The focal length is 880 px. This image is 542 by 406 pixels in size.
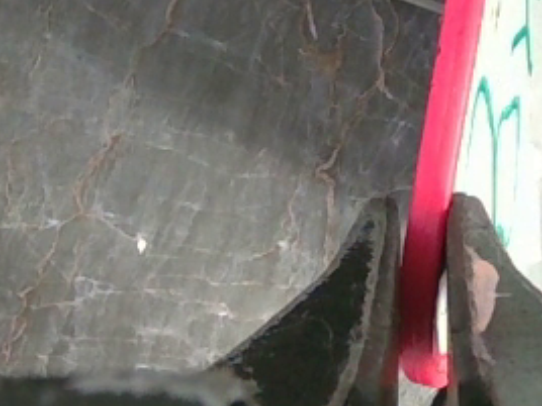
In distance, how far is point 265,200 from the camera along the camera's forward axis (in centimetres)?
36.2

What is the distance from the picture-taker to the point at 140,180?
13.35 inches

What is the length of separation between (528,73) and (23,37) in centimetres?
19.4

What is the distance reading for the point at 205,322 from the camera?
0.356 metres

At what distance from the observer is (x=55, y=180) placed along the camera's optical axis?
32.5cm

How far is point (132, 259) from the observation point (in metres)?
0.341

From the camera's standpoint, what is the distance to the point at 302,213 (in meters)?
0.371

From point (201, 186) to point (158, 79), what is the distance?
0.044 m

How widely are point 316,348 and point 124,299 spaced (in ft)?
0.851

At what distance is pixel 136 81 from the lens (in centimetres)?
33.4

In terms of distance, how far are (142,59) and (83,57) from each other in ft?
0.069

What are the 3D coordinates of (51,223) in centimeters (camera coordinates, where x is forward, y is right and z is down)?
(32.7, -7.5, 0.6)

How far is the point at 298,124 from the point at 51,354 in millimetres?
125

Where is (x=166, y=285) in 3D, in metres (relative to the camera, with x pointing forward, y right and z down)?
(0.348, -0.037, 0.030)

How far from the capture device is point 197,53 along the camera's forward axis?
343 mm

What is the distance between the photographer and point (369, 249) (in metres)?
0.118

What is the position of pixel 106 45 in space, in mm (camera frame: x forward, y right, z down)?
(328, -58, -58)

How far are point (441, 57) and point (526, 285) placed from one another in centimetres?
4.6
